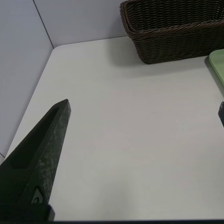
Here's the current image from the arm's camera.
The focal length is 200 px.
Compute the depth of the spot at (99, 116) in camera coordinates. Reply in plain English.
Measured from the camera, the spot at (99, 116) is 403 mm away.
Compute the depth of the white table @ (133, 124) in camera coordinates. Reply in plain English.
Measured from the camera, the white table @ (133, 124) is 371 mm away.
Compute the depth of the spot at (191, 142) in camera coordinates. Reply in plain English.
Measured from the camera, the spot at (191, 142) is 319 mm away.
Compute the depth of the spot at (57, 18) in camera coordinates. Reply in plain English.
Measured from the camera, the spot at (57, 18) is 597 mm away.
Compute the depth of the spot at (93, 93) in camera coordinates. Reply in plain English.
Measured from the camera, the spot at (93, 93) is 457 mm away.
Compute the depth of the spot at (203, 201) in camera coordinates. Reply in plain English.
Measured from the camera, the spot at (203, 201) is 254 mm away.
